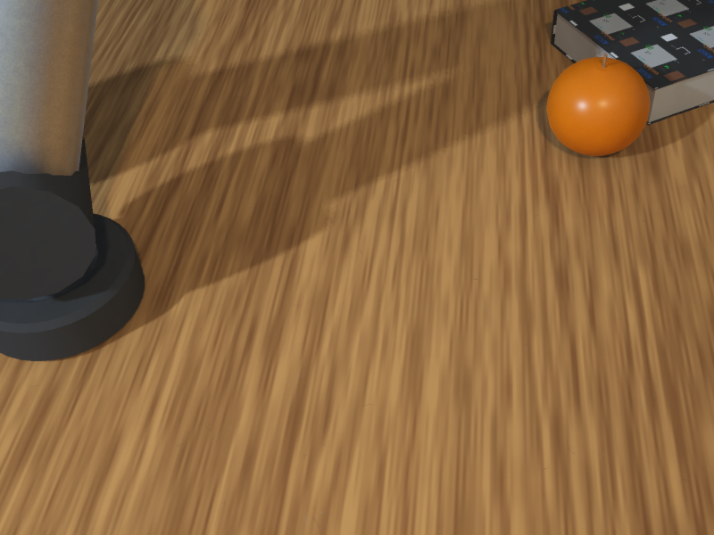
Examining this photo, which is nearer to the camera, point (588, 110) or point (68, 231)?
point (68, 231)

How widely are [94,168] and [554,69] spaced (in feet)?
1.279

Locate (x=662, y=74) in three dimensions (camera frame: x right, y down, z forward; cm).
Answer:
(23.4, -14.8, 67.9)

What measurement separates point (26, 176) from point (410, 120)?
0.329 metres

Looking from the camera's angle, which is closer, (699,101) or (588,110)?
(588,110)

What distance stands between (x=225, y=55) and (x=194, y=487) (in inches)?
17.51

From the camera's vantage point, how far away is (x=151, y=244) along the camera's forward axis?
0.629 metres

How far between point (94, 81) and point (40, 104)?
0.342 meters

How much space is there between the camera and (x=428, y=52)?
0.784 meters

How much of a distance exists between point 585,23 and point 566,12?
0.024 m

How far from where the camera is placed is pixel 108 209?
660 millimetres

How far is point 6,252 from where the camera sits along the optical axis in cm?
50.0

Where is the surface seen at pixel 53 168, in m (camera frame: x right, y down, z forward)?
(-0.168, -0.055, 0.491)

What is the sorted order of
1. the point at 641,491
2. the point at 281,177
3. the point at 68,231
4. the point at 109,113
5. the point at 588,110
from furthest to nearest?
the point at 109,113
the point at 281,177
the point at 588,110
the point at 68,231
the point at 641,491

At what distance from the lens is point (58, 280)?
1.718 feet

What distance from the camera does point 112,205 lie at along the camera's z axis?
2.174 feet

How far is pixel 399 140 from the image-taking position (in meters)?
0.697

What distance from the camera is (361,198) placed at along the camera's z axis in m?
0.650

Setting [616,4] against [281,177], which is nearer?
[281,177]

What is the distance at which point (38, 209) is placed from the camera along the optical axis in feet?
1.594

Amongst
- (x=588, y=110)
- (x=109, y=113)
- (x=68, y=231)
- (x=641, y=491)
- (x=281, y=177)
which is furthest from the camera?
(x=109, y=113)

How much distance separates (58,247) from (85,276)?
0.054 m

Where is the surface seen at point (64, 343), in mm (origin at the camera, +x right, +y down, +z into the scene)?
(-180, 47, 546)
